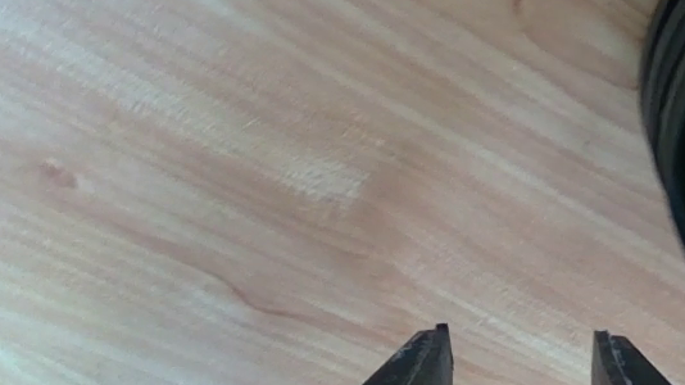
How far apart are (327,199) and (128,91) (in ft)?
0.176

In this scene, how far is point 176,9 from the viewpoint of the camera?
0.670 feet

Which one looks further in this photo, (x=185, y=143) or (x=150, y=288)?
(x=150, y=288)

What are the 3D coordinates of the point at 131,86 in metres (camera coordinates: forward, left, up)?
(0.215, 0.048, 0.025)

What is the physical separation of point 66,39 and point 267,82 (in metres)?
0.046

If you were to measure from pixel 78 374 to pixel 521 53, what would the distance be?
161mm

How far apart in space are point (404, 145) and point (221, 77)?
0.153 feet

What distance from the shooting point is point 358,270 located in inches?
9.23

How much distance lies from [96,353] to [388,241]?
9.4 cm

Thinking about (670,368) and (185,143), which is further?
(670,368)

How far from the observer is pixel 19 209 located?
9.28 inches

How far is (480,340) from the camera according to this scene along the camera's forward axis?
9.57 inches

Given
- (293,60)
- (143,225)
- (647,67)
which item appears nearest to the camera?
(647,67)

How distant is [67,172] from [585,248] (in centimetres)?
13.6

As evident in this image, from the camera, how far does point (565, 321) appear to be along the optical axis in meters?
0.237

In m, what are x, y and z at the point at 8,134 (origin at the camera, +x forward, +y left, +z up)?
(0.225, 0.079, 0.014)

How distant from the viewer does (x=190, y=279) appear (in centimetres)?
24.1

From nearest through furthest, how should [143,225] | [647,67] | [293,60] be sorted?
[647,67], [293,60], [143,225]

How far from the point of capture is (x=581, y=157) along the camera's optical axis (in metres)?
0.210

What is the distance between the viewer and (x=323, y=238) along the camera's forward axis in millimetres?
231

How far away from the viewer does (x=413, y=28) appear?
0.199m

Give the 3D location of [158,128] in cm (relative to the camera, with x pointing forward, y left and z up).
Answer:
(22.0, 4.3, 1.5)

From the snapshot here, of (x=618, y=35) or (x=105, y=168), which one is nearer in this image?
(x=618, y=35)
